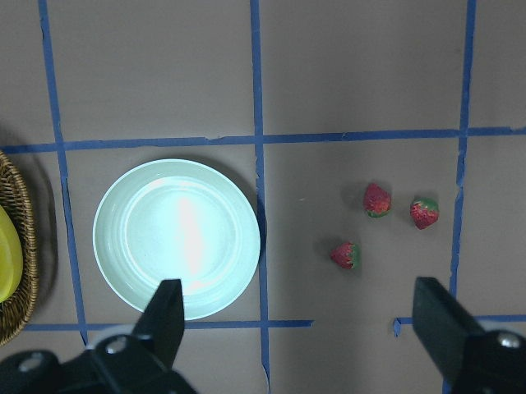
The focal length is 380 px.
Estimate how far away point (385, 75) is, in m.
0.430
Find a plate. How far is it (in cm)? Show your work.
Location: (174, 219)
Opposite edges: (94, 222), (258, 253)
Apparent size = sqrt((258 - 94)**2 + (253 - 222)**2) = 167 px
True size ~ 19.7 cm
Distance from the camera = focal length * true size / apparent size = 380 * 19.7 / 167 = 44.8 cm
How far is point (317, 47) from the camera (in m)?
0.425
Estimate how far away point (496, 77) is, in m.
0.429
